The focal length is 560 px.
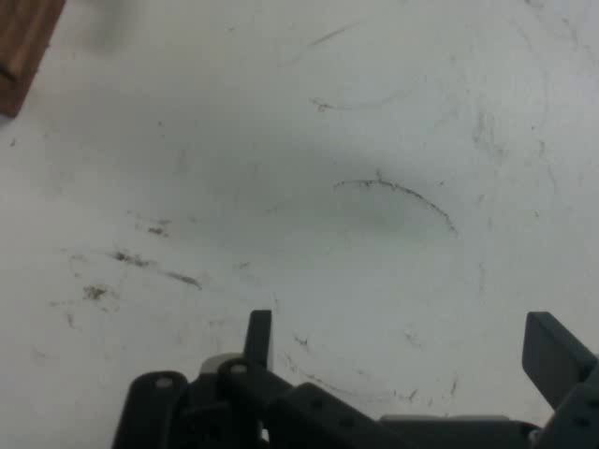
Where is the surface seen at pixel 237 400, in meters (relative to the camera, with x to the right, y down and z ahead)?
(-0.014, 0.038, 0.123)

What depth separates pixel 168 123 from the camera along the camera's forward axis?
0.301 meters

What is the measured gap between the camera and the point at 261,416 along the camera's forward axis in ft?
0.382

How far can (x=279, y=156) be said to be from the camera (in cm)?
30.1

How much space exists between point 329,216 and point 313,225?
0.034 feet

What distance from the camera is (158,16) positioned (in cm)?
30.8

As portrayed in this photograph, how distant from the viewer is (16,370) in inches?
11.18

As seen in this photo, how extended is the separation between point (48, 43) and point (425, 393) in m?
0.269

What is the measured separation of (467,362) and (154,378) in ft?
0.683

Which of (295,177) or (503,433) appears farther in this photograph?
(295,177)

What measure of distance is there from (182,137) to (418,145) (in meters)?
0.126

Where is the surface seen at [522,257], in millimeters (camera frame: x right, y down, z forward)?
(116, 18, 298)

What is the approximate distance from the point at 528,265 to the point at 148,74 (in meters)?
0.225

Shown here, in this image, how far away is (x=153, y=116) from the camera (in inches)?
11.87

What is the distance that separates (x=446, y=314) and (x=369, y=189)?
77 millimetres

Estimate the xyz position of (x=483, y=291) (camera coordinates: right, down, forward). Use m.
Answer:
(0.095, 0.035, 0.296)

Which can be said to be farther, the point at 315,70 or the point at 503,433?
the point at 315,70

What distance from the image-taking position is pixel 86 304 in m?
0.288

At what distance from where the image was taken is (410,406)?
0.946ft

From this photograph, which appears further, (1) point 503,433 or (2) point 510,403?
(2) point 510,403

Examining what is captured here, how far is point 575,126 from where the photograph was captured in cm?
30.6
